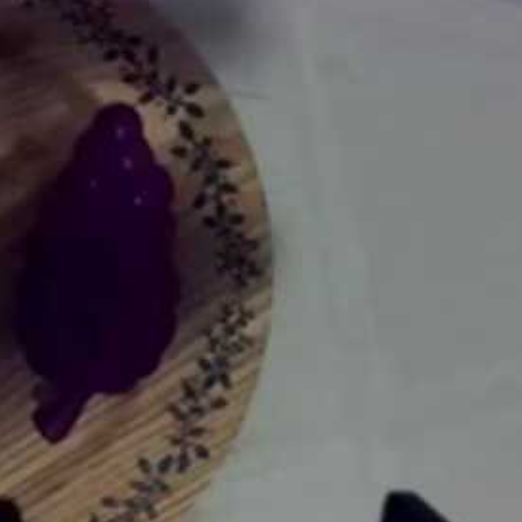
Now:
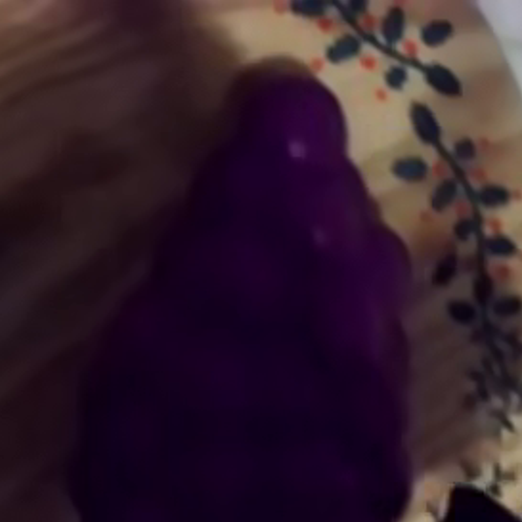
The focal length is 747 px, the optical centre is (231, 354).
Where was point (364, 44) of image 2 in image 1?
[156, 95]
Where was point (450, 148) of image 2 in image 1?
[199, 141]
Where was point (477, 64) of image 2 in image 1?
[213, 102]
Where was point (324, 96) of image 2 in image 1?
[134, 114]
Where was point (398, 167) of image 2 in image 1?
[173, 150]
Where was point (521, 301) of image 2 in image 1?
[243, 216]
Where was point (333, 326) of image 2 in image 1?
[134, 194]
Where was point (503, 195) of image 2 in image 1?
[228, 163]
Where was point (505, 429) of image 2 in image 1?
[242, 285]
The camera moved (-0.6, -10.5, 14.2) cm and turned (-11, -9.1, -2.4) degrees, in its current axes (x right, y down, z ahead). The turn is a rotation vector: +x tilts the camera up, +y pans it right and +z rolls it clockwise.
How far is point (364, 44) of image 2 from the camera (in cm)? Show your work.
In image 1: (156, 95)
Lens distortion: too large to triangulate
Depth ≈ 13.3 cm
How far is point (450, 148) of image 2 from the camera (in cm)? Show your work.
In image 1: (199, 141)
Lens distortion: too large to triangulate
Depth ≈ 14.2 cm
